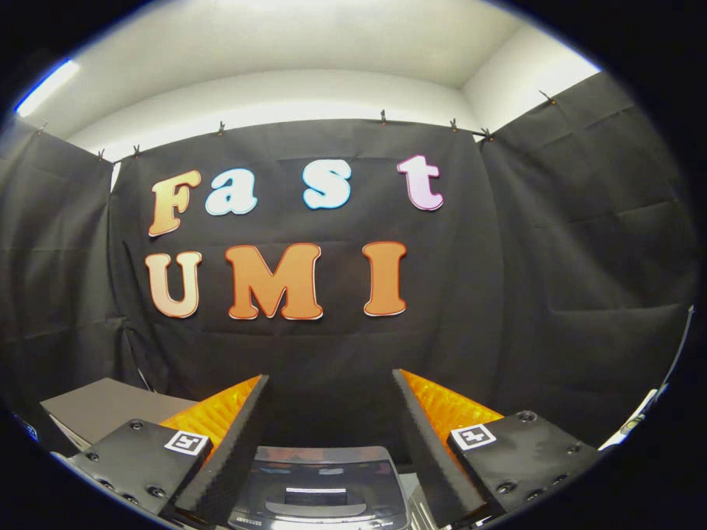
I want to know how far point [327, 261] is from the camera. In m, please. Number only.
0.98
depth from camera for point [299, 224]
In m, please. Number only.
1.01
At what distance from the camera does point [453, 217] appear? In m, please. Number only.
1.05
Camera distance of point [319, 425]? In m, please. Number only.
0.94
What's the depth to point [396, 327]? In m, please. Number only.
0.97
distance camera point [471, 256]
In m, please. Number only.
1.01
